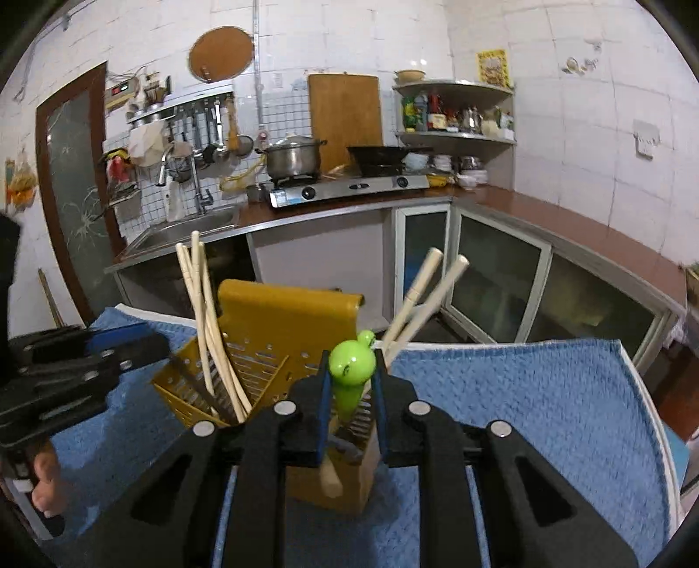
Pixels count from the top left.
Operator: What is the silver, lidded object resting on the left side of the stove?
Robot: It is a cooking pot.
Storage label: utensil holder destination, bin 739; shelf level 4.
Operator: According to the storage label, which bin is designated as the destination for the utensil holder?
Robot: The designated destination is bin 739.
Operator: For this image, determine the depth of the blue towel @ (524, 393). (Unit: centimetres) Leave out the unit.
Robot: 25
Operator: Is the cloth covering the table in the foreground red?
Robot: No, the cloth covering the table is blue.
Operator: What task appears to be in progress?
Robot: Handling utensils at a utensil holder
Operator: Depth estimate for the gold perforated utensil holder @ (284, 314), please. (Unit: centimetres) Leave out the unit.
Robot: 17
